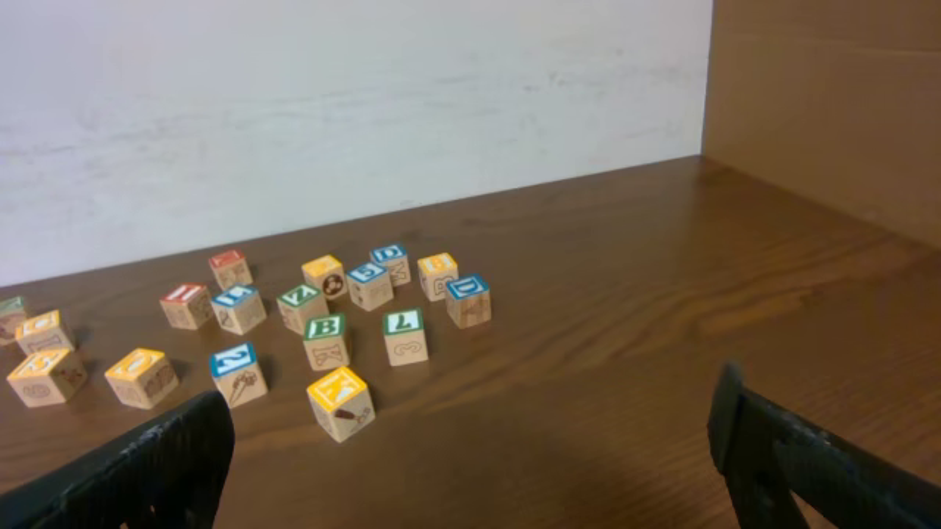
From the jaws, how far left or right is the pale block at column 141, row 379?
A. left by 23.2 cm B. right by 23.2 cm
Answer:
A
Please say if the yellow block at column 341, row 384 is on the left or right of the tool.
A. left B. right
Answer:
A
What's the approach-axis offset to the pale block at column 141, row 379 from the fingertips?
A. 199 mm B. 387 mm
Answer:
A
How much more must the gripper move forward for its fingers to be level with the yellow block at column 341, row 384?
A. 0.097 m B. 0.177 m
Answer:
B
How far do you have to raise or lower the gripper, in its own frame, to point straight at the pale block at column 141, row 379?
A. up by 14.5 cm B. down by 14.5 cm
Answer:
B
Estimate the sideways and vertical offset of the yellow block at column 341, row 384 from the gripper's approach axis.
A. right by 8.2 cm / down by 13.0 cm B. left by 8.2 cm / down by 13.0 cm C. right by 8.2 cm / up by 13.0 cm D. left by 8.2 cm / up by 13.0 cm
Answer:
B
